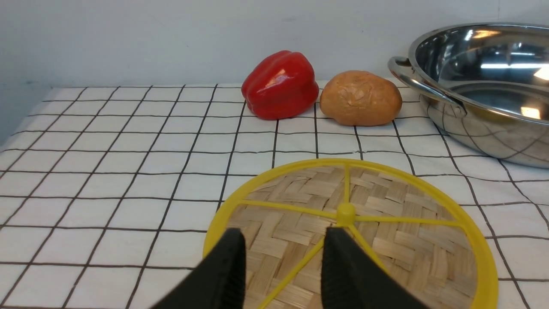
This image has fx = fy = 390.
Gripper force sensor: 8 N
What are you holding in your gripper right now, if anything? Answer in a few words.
Nothing, it looks empty

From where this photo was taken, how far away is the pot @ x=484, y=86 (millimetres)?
~499mm

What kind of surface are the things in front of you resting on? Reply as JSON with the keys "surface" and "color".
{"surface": "tiles", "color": "white with dark lines"}

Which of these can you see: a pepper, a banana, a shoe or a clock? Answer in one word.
Pepper

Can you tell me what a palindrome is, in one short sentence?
A palindrome is a word or phrase that reads the same forwards and backwards.

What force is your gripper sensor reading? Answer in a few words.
8 newtons

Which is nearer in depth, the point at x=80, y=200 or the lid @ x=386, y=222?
the lid @ x=386, y=222

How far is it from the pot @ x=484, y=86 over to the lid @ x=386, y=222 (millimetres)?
~296mm

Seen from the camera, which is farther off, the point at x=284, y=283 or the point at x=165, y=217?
the point at x=165, y=217

